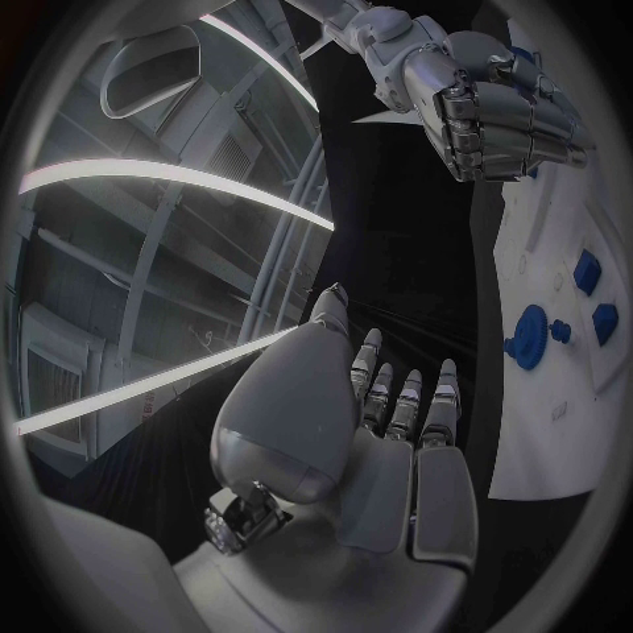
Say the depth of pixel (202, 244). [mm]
1764 millimetres
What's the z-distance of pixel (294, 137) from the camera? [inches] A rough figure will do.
87 inches
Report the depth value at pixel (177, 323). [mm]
1746 millimetres
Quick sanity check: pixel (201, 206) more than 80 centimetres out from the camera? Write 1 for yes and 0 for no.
1
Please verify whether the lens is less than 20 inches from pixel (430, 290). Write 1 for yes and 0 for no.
0
